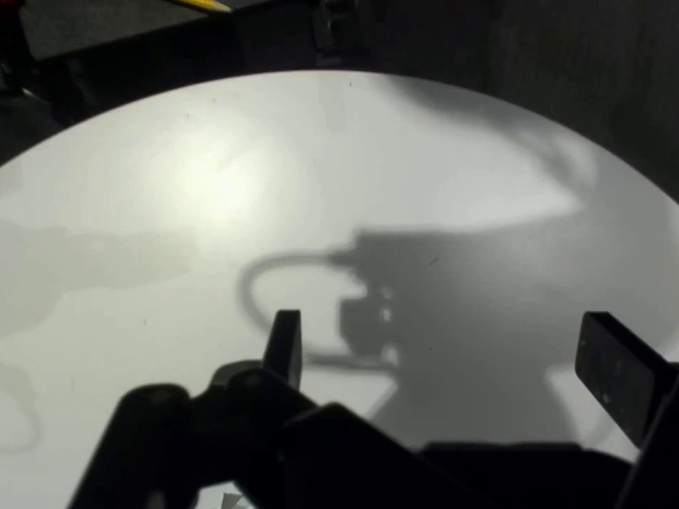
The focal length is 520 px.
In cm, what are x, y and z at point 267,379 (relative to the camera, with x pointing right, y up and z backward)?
(-1.6, -2.8, -11.5)

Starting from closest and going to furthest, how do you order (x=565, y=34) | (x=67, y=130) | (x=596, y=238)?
(x=67, y=130) → (x=596, y=238) → (x=565, y=34)

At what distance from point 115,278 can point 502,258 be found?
0.33 metres

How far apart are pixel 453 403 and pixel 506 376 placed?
5.4 cm

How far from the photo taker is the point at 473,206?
0.45 m

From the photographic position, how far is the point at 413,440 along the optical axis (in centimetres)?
47.2

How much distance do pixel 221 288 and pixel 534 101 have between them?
3.288 feet

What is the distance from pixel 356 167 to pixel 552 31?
977 mm

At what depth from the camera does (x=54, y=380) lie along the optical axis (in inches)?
17.40

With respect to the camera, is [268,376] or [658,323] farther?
[658,323]

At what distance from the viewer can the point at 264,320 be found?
1.475 ft

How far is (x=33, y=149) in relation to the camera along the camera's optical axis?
0.41m

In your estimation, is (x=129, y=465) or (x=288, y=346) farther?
(x=288, y=346)

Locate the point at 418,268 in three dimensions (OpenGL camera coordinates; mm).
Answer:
(69, -12, -454)

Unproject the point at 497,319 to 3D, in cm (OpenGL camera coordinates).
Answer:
(14.2, -5.9, -46.5)

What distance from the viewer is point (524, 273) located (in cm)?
46.2

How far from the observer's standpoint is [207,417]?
0.11 m

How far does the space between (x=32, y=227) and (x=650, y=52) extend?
131.4cm

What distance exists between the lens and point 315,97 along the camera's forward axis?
0.43 metres

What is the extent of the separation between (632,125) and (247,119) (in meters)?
1.11

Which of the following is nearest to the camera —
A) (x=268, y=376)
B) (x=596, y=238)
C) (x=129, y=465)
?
(x=129, y=465)

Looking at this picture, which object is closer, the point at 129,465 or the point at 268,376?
the point at 129,465

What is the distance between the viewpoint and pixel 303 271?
1.465 ft
